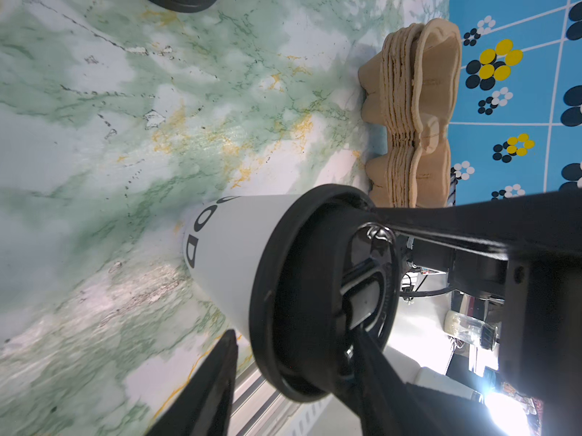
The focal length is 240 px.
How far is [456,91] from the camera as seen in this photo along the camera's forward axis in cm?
28.1

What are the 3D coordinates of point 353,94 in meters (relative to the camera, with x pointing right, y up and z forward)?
(0.075, 0.140, 0.285)

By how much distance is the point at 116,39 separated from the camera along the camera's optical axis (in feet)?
0.421

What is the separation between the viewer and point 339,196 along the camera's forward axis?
102mm

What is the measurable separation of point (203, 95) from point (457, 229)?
16.5 centimetres

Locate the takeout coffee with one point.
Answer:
[231,256]

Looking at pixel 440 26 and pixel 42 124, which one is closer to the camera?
pixel 42 124

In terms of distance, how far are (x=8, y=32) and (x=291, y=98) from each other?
0.173m

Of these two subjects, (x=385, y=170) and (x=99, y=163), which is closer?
(x=99, y=163)

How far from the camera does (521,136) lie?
1.726 feet

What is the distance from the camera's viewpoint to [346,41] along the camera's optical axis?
10.37 inches

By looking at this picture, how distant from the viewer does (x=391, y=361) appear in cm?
44.2

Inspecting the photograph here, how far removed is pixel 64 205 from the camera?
12.5 cm

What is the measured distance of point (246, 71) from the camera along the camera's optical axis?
0.184 m

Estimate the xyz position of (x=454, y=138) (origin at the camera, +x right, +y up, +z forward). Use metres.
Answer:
(0.417, 0.190, 0.612)

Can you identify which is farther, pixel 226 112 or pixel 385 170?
pixel 385 170

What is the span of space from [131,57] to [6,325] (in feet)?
0.456

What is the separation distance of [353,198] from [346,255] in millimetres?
31
